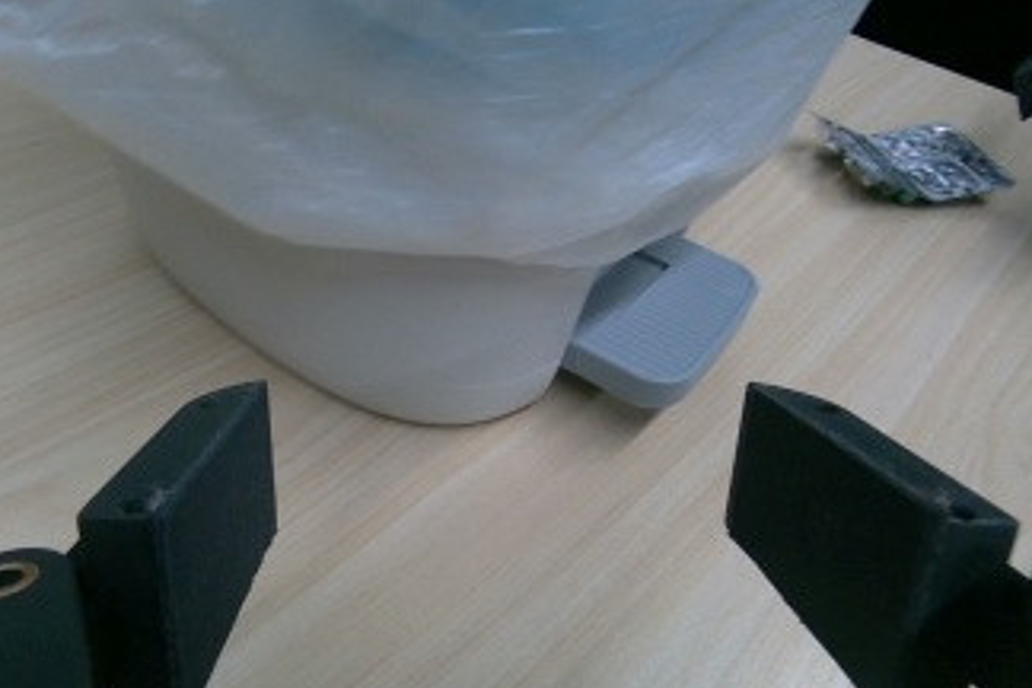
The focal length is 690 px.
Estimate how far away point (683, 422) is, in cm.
21.5
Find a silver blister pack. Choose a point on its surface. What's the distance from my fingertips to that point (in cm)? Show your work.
Where the fingertips would meet: at (501, 425), depth ~ 11.4 cm
Silver blister pack: at (915, 154), depth ~ 33.1 cm
Ahead = object depth - fingertip depth = 33.1 - 11.4 = 21.7 cm
Right of the fingertips ~ 21.8 cm
Down from the fingertips ~ -11.6 cm
Total distance = sqrt(ahead**2 + right**2 + down**2) = sqrt(21.7**2 + 21.8**2 + (-11.6)**2) = 32.9 cm
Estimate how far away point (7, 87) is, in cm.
30.3
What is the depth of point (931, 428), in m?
0.22
